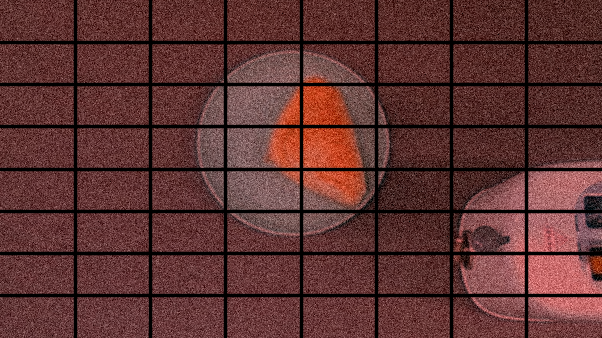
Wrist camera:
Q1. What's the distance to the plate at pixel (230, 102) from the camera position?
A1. 62.5 cm.

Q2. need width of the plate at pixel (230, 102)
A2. 20.2 cm.

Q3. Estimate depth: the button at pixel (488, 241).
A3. 48.1 cm.

